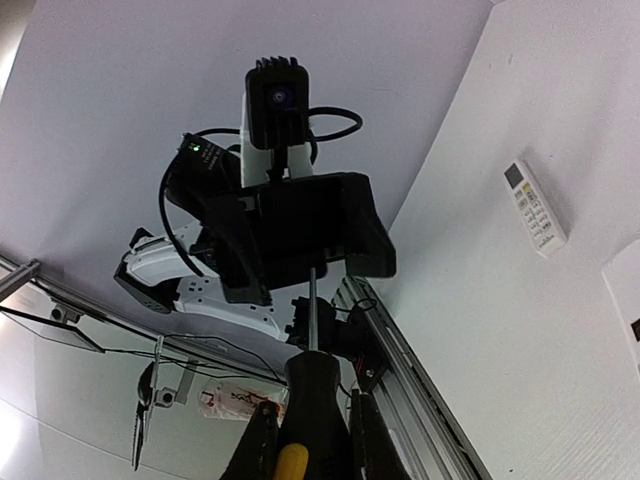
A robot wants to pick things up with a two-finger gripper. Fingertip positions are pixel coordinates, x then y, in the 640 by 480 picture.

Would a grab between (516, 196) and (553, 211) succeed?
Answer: No

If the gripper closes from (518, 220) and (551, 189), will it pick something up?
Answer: Yes

